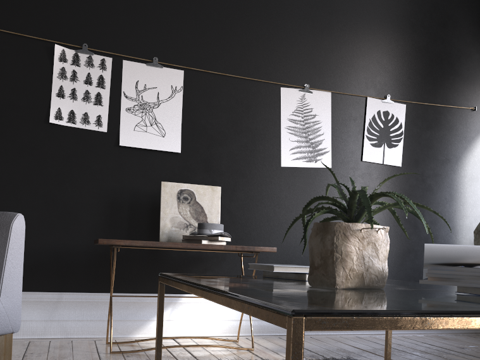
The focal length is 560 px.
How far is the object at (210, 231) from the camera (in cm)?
387.7
